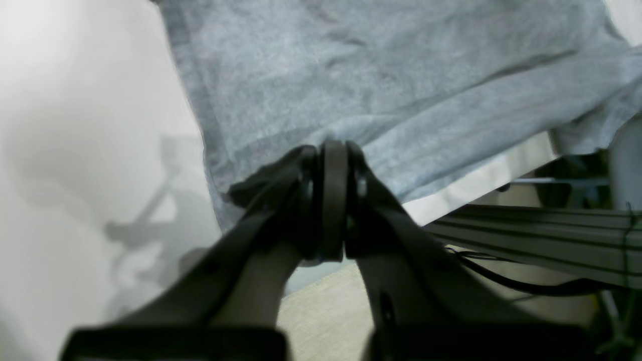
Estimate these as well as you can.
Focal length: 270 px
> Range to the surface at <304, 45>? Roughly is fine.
28 cm
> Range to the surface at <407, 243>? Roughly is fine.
7 cm
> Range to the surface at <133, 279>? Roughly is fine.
25 cm
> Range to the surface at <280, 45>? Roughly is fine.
28 cm
